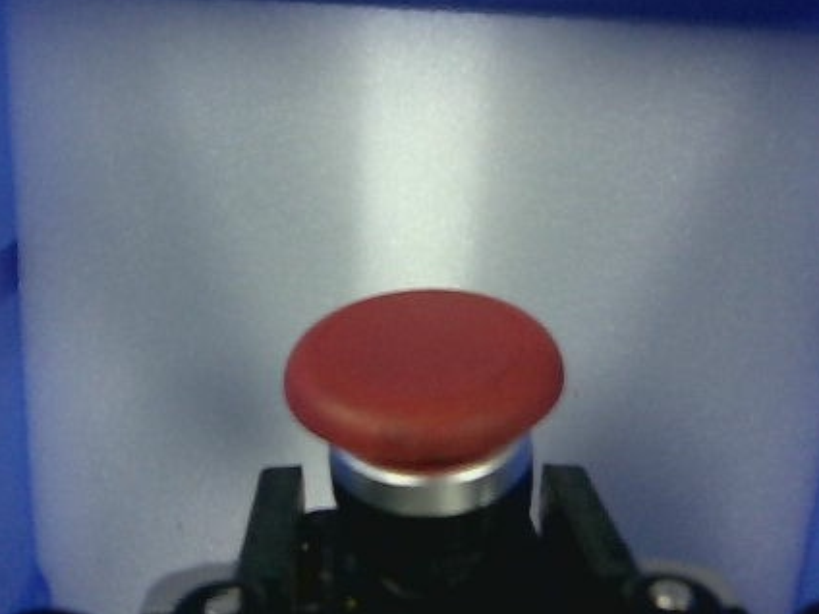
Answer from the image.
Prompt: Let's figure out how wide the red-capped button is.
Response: roughly 1.6 in

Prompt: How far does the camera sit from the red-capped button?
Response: roughly 4.9 in

